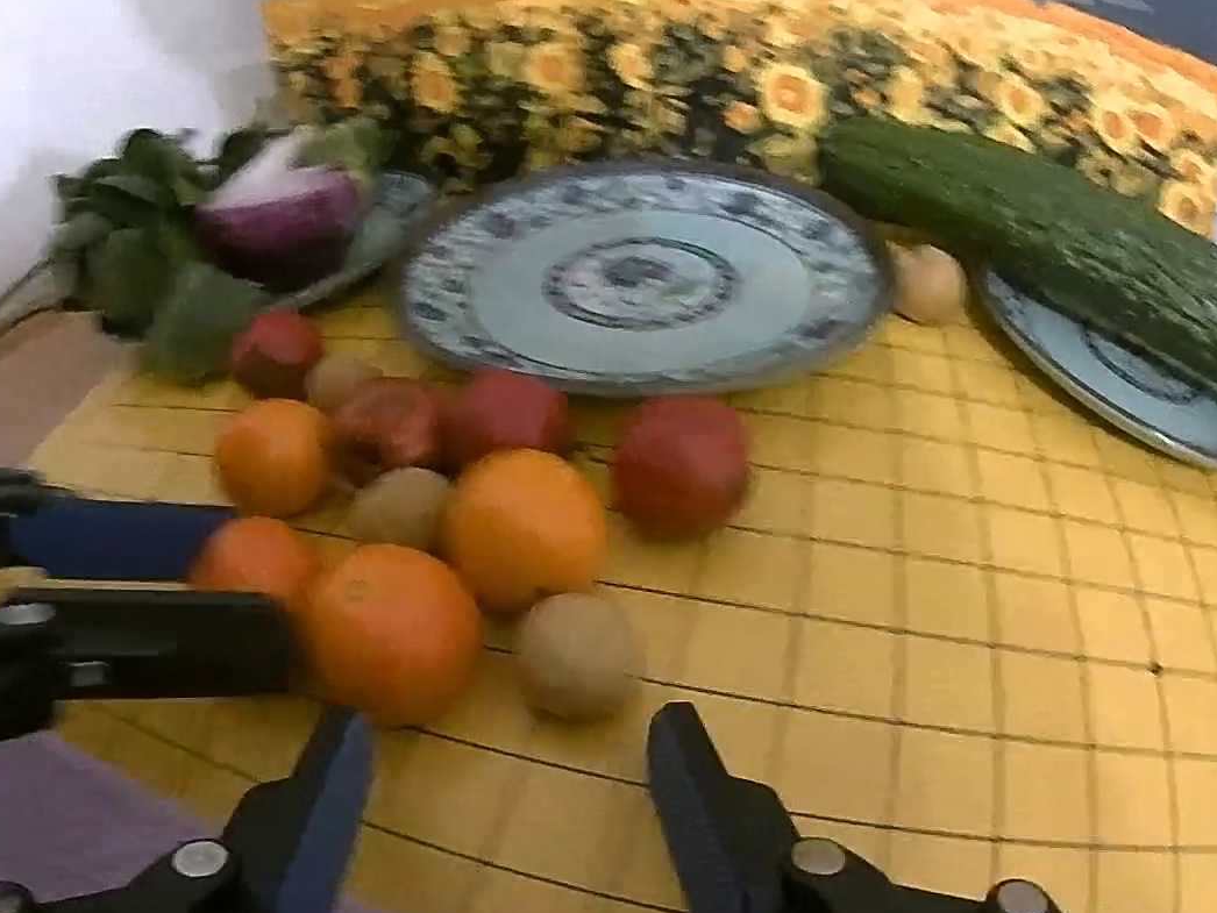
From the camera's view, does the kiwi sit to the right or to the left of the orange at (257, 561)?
right
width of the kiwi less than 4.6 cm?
yes
